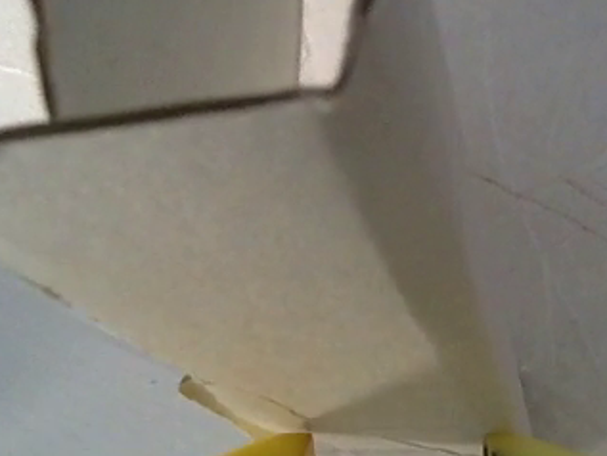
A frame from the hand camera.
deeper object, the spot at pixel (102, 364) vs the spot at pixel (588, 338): The spot at pixel (102, 364).
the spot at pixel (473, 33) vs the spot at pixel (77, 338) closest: The spot at pixel (473, 33).
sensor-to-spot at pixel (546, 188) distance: 15 centimeters.
